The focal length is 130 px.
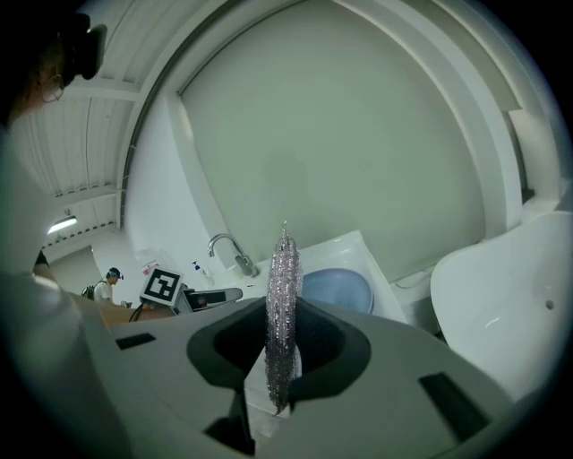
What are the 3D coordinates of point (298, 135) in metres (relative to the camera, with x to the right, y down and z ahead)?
(0.079, -0.463, 0.585)

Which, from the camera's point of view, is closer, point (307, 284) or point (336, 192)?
point (307, 284)

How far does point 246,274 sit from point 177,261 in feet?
3.124

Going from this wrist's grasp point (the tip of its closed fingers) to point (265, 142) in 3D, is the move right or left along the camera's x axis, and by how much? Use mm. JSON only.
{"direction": "left", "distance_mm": 85}

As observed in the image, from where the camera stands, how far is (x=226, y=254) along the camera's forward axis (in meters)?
0.842

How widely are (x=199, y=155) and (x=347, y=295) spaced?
1194mm

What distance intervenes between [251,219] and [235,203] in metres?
0.151

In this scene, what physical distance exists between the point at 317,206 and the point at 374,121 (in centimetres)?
49.3

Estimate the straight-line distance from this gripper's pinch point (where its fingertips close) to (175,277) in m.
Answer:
0.208

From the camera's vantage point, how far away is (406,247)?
1.733 feet

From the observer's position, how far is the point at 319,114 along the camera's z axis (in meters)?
0.519

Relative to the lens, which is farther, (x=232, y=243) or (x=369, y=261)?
(x=232, y=243)

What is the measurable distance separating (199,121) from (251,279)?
46.72 inches

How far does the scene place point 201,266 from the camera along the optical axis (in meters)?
0.810

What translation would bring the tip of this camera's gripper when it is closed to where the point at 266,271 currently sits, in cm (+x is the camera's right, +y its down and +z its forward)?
(-7.2, 14.7, 52.8)

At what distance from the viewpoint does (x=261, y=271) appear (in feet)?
2.124

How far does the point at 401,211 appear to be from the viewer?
1.653 feet

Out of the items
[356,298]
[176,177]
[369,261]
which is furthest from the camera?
[176,177]

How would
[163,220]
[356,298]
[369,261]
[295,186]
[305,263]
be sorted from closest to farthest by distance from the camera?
[356,298] < [369,261] < [305,263] < [295,186] < [163,220]

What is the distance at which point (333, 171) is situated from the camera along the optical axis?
576 mm

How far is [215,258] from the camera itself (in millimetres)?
807

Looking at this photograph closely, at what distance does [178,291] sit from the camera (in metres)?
0.182

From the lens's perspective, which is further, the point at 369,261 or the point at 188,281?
the point at 188,281

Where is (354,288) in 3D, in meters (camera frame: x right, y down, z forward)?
(0.161, 0.130, 0.266)

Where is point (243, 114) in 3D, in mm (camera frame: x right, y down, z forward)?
(-230, -689, 645)

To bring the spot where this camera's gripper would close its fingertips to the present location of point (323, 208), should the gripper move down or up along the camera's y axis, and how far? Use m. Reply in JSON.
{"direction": "up", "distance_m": 0.157}

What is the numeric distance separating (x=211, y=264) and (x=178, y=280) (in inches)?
28.30
